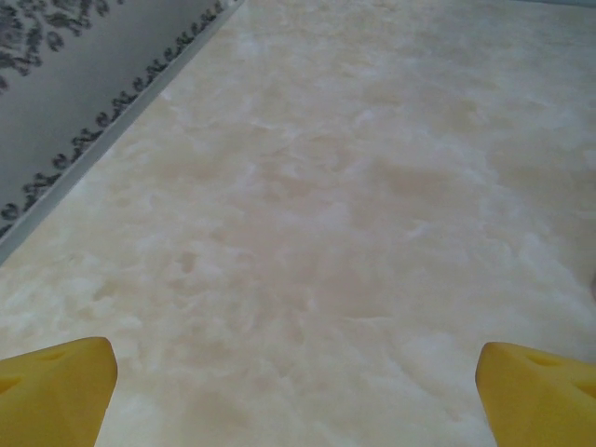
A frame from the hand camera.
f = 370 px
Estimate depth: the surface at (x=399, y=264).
20.4 cm.
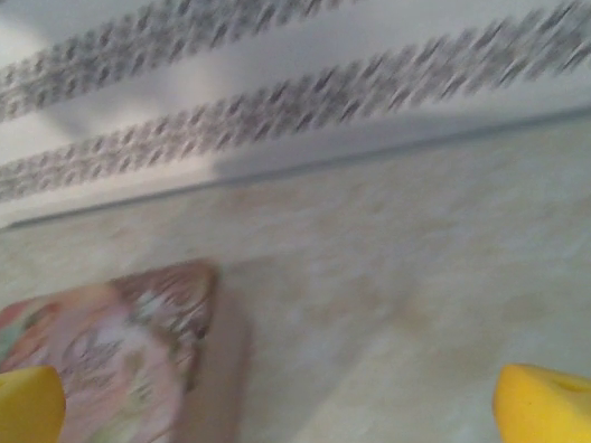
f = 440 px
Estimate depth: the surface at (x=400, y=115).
53.0 cm.
